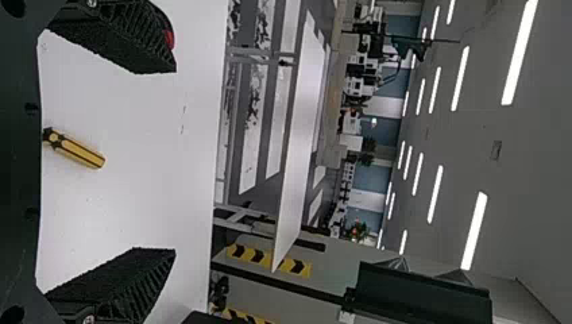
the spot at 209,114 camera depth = 63 centimetres
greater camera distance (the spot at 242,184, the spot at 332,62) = The spot at 332,62
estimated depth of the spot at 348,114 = 868 centimetres
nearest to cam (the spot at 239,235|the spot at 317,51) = The spot at 317,51
